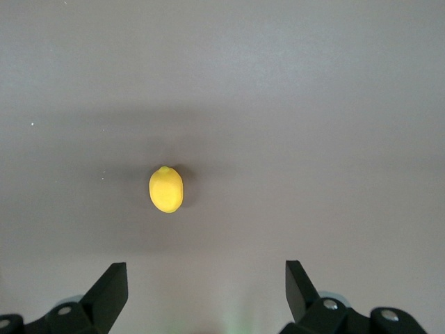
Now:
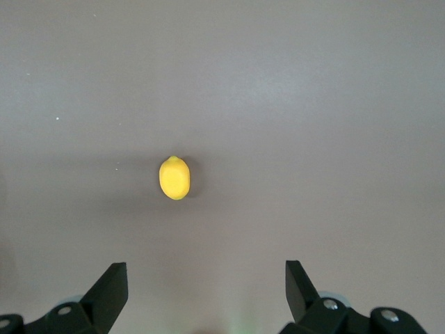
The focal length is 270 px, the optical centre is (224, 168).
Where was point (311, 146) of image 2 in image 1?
[315, 152]
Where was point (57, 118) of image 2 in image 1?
[32, 124]
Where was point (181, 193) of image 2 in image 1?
[173, 207]
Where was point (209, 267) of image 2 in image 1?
[206, 275]
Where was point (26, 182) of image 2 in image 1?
[3, 193]
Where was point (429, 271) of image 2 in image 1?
[432, 276]
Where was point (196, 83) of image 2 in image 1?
[187, 84]
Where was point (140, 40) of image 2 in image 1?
[120, 33]
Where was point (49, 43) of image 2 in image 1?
[13, 36]
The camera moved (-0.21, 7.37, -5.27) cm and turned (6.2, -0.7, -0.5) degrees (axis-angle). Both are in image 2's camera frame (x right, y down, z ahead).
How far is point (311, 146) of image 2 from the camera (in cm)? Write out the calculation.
Same point in image 1: (315, 152)
Lens distortion: small
Corrected for the turn = (315, 152) rotated by (-6.2, 0.7, 0.5) degrees = (319, 182)
Shift in y = 182 - 146 = 36 px
Pixels from centre = 182 - 168 = 14 px
Depth = (focal length × move down - pixels from centre × move ahead) / shift = (270 × 7.37 - 14 × (-5.27)) / 36 = (1989.9 - (-73.78)) / 36 = 2063.68 / 36 = 57.3 cm
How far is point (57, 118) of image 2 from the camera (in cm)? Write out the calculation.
Same point in image 1: (32, 124)
Lens distortion: small
Corrected for the turn = (32, 124) rotated by (-6.2, 0.7, 0.5) degrees = (39, 152)
Shift in y = 152 - 118 = 34 px
Pixels from centre = 152 - 168 = -16 px
Depth = (focal length × move down - pixels from centre × move ahead) / shift = (270 × 7.37 - (-16) × (-5.27)) / 34 = (1989.9 - 84.32) / 34 = 1905.58 / 34 = 56.0 cm
